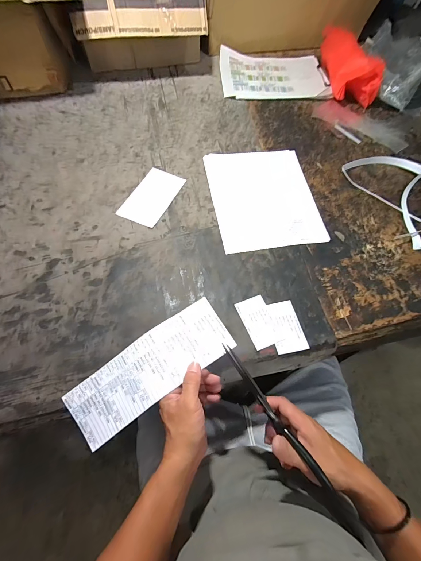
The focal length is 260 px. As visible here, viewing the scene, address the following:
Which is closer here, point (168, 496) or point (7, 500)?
point (168, 496)

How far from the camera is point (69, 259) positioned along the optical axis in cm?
49.3

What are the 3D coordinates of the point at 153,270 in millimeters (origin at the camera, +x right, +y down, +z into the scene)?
(-108, -18, 492)

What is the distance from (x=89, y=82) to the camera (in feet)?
2.445

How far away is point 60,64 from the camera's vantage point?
2.151 ft

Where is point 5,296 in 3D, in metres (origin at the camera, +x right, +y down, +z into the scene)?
(-0.355, 0.028, 0.453)

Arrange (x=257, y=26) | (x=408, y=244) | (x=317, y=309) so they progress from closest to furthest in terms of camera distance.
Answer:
1. (x=317, y=309)
2. (x=408, y=244)
3. (x=257, y=26)

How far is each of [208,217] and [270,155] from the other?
0.251m

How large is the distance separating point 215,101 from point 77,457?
4.443 ft

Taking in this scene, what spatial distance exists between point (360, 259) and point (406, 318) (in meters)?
0.132

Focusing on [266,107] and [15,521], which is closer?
[266,107]

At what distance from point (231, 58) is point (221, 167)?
450mm

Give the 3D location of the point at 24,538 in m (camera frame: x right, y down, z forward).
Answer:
(-0.649, 0.903, 0.912)

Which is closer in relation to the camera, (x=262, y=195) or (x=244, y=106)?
(x=262, y=195)

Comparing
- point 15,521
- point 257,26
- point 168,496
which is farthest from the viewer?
point 15,521

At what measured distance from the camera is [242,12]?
795 millimetres

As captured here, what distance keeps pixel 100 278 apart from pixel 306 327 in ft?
1.233

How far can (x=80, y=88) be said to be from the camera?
0.725 metres

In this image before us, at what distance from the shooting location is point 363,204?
1.929ft

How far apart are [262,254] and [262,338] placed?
17.1 centimetres

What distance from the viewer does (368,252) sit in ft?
1.735

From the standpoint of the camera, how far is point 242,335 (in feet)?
1.445

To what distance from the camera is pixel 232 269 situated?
0.503 metres
